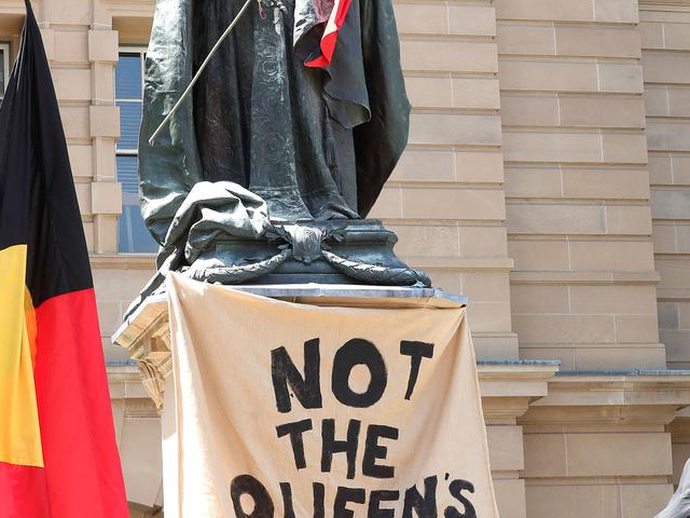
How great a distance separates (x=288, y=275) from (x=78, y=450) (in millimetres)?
1062

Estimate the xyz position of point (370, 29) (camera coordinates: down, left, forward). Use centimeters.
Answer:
(-97, -11, 1568)

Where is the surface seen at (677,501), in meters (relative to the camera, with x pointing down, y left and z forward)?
(1.38, -1.90, 21.26)

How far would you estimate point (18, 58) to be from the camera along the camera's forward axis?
51.2 ft

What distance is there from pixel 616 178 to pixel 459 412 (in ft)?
96.5

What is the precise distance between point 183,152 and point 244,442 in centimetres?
172

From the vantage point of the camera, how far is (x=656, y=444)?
4191 centimetres

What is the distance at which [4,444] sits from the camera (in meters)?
13.8

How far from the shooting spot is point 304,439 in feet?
45.7

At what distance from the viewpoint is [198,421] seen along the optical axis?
13.6m

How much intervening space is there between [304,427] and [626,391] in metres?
27.7

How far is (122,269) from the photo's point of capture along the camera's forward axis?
1558 inches

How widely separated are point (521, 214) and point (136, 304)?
27.5 m

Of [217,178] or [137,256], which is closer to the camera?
[217,178]

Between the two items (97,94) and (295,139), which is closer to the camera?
(295,139)

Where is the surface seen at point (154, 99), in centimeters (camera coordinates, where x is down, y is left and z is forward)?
(-65, 78, 1515)

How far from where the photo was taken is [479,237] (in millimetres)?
41499

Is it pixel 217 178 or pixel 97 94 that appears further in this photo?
pixel 97 94

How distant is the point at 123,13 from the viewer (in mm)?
41183

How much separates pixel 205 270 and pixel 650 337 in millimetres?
28941

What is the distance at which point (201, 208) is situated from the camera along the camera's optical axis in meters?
14.4
